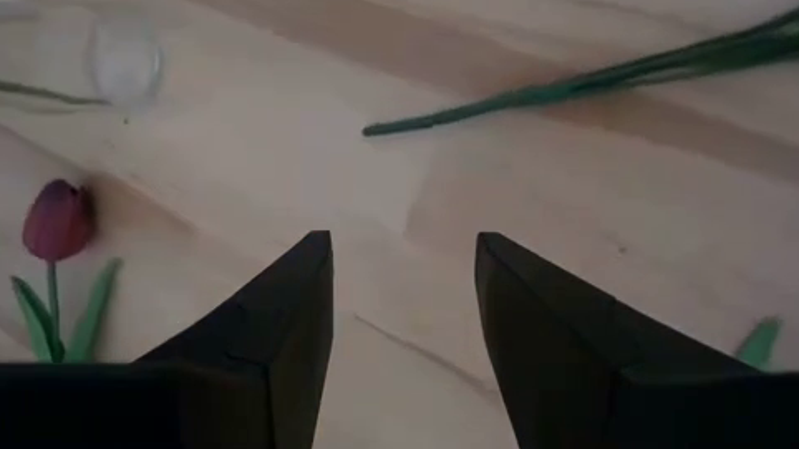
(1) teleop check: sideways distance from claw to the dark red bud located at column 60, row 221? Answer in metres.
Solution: left 0.171 metres
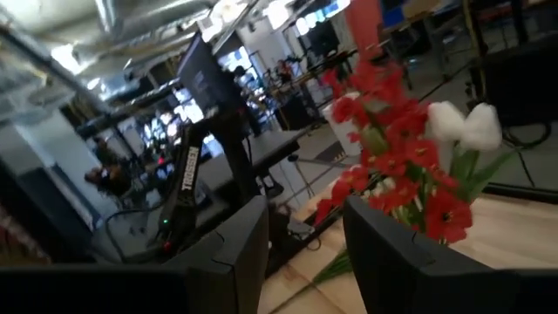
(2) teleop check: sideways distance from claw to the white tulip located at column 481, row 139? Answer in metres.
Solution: right 0.176 metres
